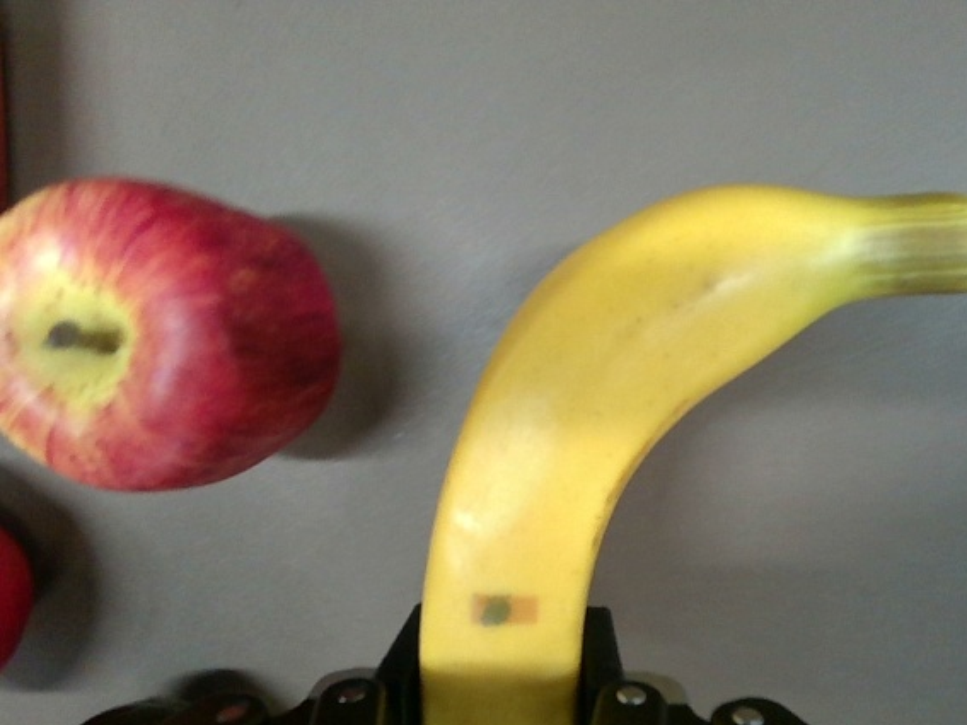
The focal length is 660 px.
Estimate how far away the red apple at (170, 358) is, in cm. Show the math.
True size ~ 6.1 cm
Edges: (170, 188), (170, 488)
Size in the image = 488 - 188 = 300 px
Depth = focal length * true size / size in the image = 660 * 6.1 / 300 = 13.4 cm
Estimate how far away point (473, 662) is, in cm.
11.8
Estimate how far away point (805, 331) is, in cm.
16.7
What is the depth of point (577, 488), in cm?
11.6
